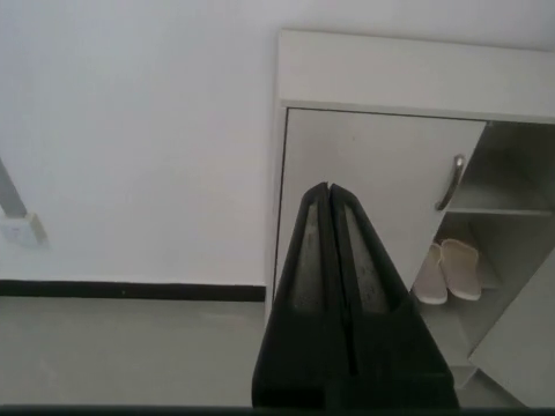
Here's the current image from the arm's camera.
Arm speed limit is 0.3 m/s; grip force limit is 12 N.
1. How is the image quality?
The image is dim and slightly soft.
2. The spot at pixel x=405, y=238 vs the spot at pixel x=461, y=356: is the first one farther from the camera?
no
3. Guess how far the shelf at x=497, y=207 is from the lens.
It's roughly 26.8 in from the lens.
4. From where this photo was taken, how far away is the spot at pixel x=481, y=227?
The camera is 36.2 in from the spot at pixel x=481, y=227.
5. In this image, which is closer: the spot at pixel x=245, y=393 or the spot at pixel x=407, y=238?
The spot at pixel x=407, y=238, I think.
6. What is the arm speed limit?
The arm speed limit is 0.3 m/s.
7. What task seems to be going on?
Possibly opening or closing a cabinet
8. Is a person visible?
No, nobody is visible.
